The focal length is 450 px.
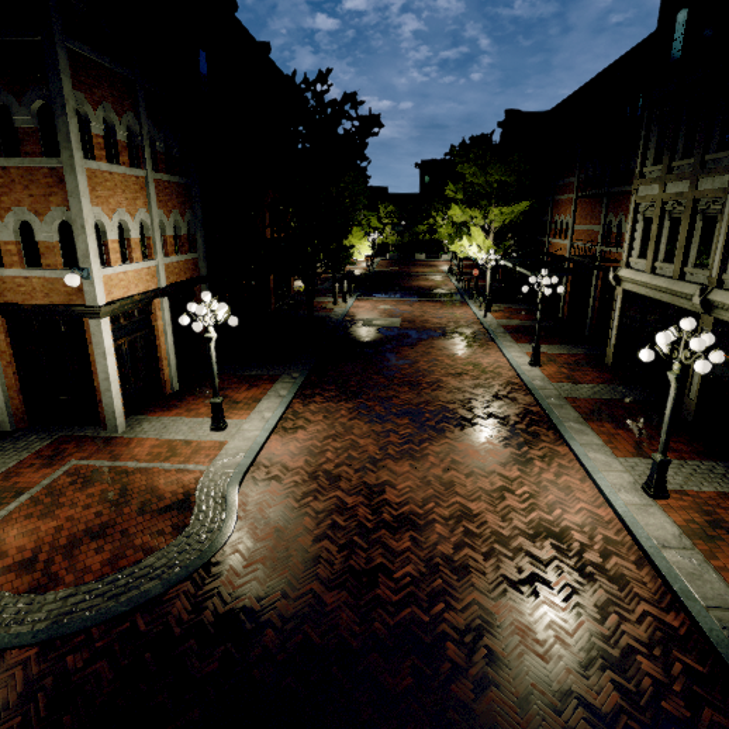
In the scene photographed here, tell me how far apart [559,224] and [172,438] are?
24127 millimetres

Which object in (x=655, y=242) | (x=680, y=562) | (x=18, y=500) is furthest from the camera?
(x=655, y=242)

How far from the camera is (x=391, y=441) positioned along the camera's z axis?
11.8m

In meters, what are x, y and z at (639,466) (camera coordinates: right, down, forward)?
(6.29, 2.32, 10.33)

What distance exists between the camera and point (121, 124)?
457 inches

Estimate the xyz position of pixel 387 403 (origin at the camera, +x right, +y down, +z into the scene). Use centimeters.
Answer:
(74, 120, 1419)

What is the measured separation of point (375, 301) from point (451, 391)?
1687cm

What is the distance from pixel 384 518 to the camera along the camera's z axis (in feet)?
29.1

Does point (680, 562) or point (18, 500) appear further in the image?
point (18, 500)

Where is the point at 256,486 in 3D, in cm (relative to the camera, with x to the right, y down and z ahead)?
(-232, 262, 992)

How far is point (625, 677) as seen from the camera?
19.2ft

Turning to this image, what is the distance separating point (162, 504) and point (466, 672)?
633cm

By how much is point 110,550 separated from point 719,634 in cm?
944

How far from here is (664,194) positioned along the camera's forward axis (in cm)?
1357

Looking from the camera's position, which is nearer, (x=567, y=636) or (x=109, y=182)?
(x=567, y=636)

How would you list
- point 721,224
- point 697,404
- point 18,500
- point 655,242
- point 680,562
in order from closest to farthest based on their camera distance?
point 680,562, point 18,500, point 721,224, point 697,404, point 655,242

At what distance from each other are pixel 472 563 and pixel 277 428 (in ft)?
21.6

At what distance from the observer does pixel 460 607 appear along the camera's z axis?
6.89 meters

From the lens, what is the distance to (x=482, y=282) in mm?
39499

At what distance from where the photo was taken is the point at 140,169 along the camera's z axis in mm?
12386

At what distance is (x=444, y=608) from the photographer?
6.87 m

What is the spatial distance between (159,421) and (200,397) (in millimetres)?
1856

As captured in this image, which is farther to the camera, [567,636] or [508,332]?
[508,332]
